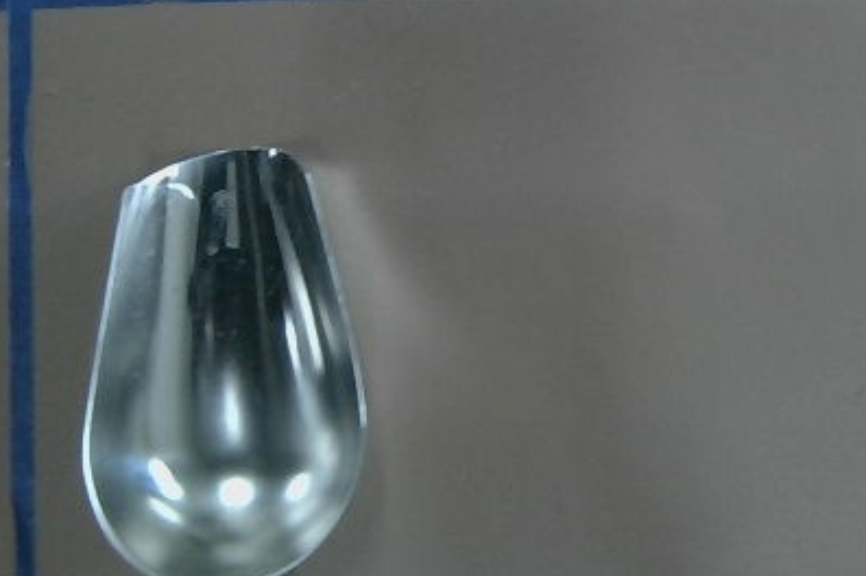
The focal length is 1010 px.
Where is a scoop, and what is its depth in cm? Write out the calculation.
Pixel: (223, 437)
Edge pixels: (88, 410), (365, 410)
Size in pixels = 365 - 88 = 277 px
Physical size ≈ 9.6 cm
Distance = focal length · physical size / size in pixels = 1010 · 9.6 / 277 = 35.0 cm
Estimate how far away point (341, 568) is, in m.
0.371
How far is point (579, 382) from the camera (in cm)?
36.3
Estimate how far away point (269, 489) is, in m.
0.348
